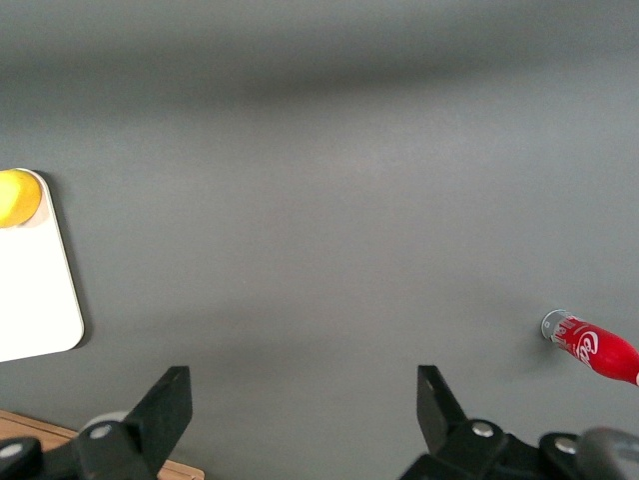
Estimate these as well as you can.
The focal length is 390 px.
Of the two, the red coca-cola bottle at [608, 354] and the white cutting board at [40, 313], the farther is the white cutting board.
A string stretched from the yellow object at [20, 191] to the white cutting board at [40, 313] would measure 180mm.
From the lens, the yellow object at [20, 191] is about 496mm away.
